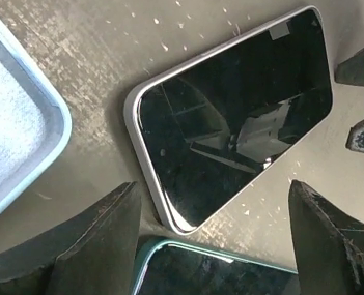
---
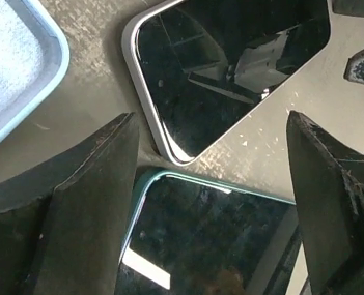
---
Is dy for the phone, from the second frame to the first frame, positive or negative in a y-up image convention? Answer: Negative.
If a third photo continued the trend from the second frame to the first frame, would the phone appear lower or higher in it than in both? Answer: Lower.
